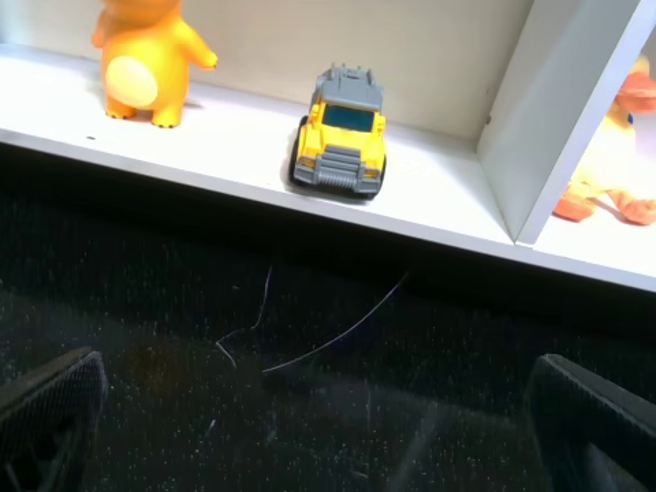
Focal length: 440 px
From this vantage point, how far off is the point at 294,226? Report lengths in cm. 44.9
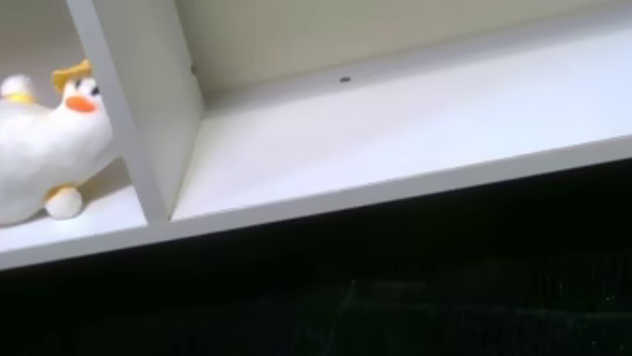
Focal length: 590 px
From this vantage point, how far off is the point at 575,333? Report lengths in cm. 31.8
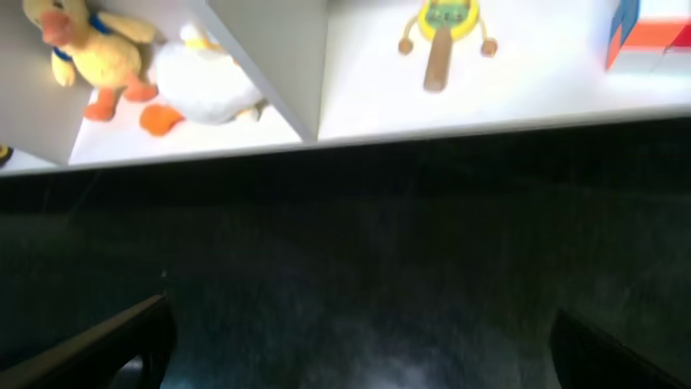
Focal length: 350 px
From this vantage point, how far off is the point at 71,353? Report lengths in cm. 7.1
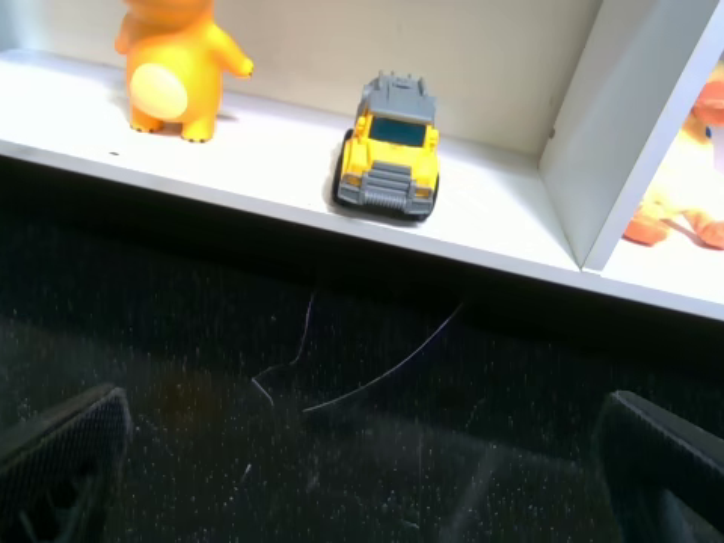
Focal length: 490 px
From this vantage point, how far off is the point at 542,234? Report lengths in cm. 32.3
